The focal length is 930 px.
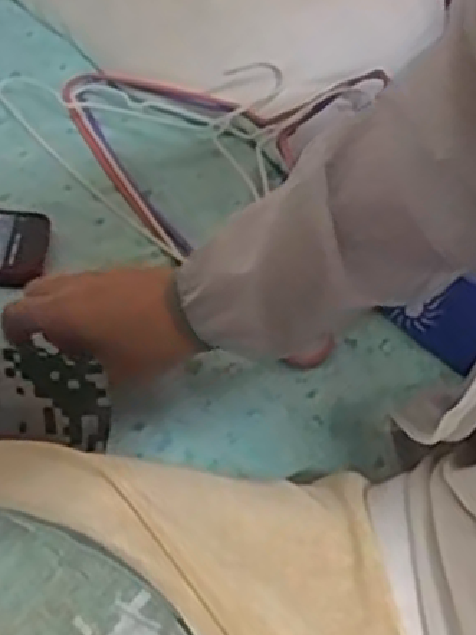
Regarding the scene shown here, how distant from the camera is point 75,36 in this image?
0.908 metres

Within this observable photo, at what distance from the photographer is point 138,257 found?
0.694m

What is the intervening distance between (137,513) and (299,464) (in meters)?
0.205

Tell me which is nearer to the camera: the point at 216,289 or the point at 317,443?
the point at 216,289

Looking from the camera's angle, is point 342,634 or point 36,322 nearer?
point 342,634

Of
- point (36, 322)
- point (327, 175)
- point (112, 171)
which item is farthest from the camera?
point (112, 171)

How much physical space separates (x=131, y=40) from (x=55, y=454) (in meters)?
0.562

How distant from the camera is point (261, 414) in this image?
576 millimetres

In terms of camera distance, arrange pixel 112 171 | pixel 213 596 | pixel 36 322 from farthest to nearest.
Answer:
pixel 112 171
pixel 36 322
pixel 213 596

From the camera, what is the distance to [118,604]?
29.8 centimetres

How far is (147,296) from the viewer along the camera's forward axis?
0.525 meters

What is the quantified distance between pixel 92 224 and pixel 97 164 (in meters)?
0.089

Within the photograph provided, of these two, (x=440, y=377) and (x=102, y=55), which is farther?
(x=102, y=55)

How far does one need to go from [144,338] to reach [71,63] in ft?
1.595

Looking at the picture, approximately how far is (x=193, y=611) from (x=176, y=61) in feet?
1.948

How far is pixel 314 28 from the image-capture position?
2.669 ft

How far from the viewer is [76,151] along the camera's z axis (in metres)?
0.795

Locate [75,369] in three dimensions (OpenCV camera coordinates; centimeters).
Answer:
(-7.8, 2.5, 45.4)

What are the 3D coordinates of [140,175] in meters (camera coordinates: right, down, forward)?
(-0.081, -0.119, 0.777)

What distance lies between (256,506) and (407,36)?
0.562 metres

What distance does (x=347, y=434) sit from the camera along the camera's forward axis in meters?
0.568

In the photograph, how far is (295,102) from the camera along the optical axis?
2.576 feet

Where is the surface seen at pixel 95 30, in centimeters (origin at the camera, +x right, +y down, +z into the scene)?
(-13.6, -27.4, 88.6)
